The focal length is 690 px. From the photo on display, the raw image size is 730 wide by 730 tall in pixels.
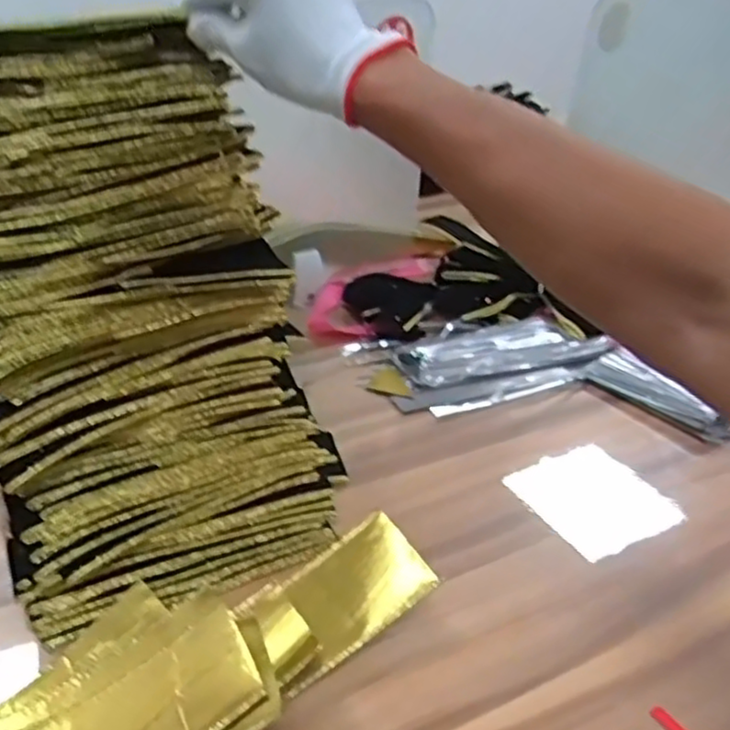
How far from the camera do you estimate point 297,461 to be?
490 millimetres

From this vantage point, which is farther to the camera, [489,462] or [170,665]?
[489,462]

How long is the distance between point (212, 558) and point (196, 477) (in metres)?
0.057

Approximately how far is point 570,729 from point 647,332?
9.11 inches

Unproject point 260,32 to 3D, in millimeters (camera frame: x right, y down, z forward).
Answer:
(-62, -188, 414)

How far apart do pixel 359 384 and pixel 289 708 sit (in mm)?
348

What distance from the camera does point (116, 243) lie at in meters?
0.421

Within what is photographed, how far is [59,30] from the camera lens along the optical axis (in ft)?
1.482

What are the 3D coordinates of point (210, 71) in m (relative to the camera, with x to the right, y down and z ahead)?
(-0.107, -0.199, 0.488)

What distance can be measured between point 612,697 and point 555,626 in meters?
0.053

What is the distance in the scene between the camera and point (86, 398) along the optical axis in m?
0.420

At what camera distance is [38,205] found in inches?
16.38

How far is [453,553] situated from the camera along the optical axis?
51.4 centimetres

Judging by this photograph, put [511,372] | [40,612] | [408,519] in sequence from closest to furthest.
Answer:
[40,612] < [408,519] < [511,372]

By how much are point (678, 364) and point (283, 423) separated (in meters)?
0.266

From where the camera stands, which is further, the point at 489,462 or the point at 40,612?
the point at 489,462

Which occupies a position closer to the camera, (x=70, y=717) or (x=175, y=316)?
(x=70, y=717)

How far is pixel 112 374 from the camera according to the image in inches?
16.89

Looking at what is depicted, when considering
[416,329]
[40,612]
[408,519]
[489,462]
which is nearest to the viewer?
[40,612]

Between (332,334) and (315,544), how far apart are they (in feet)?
1.019

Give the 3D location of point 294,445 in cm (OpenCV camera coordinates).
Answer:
(-5.2, 6.0, 49.2)

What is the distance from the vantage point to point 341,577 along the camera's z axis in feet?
1.361

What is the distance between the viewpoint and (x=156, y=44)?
0.467 m
